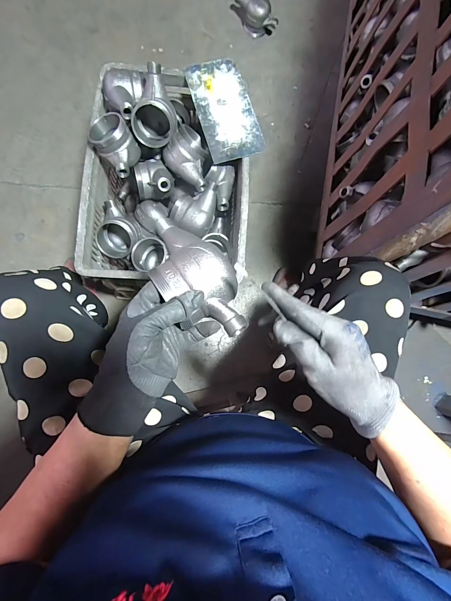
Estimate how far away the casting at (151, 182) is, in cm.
66.1
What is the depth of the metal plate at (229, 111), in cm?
65.1
